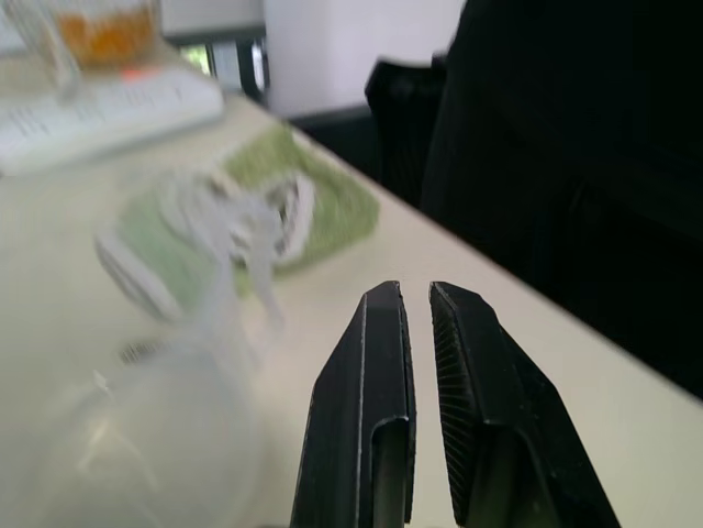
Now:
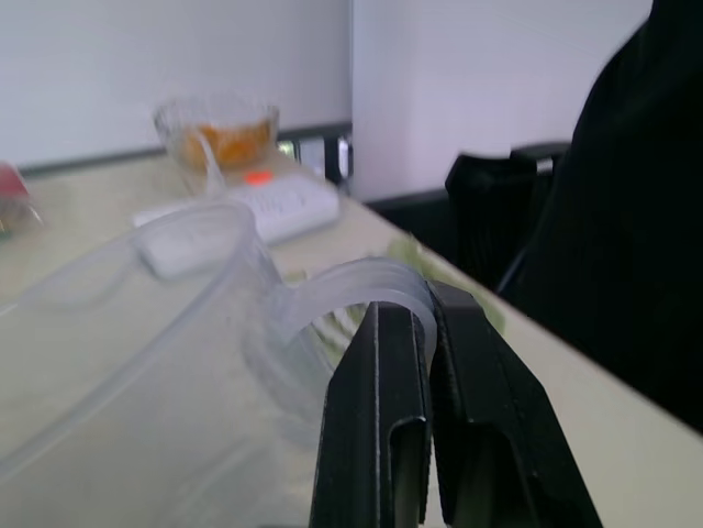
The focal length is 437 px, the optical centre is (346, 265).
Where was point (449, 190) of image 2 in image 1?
[370, 101]
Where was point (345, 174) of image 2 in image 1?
[261, 86]
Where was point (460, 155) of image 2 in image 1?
[380, 62]
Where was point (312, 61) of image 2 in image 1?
out of view
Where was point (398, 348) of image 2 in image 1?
on the gripper
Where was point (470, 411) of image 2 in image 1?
on the gripper
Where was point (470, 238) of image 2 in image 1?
[392, 152]
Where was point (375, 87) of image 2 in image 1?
out of view
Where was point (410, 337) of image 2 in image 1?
on the gripper
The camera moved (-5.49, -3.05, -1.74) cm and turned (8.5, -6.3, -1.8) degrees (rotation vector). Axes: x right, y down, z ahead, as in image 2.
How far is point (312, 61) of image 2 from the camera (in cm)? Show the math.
In image 1: out of view, so can't triangulate
Estimated depth ~ 85.8 cm
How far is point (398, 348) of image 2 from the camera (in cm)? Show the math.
In image 1: it moves with the camera, so can't triangulate
Estimated depth ~ 6.8 cm
